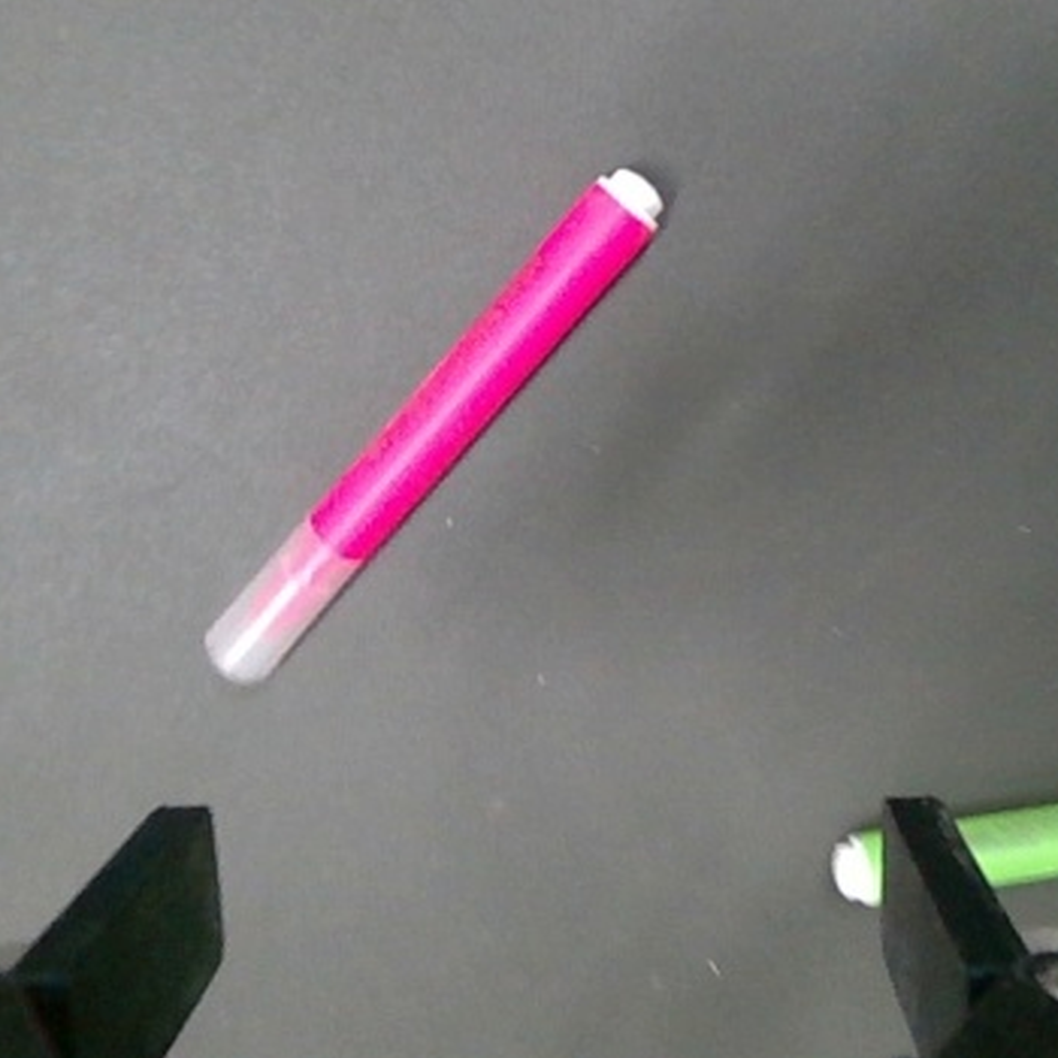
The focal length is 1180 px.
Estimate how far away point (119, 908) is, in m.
0.123
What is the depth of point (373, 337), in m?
0.246
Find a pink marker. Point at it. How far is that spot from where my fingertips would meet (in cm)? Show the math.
Where the fingertips would meet: pixel (555, 882), depth ≈ 16.4 cm
Pink marker: pixel (609, 228), depth ≈ 23.9 cm
Forward = object depth - fingertip depth = 23.9 - 16.4 = 7.5 cm
Right of the fingertips ≈ 0.6 cm
Down from the fingertips ≈ -10.5 cm
Straight-line distance = √(forward² + right² + down²) = √(7.5² + 0.6² + (-10.5)²) = 12.9 cm
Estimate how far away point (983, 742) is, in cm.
27.7
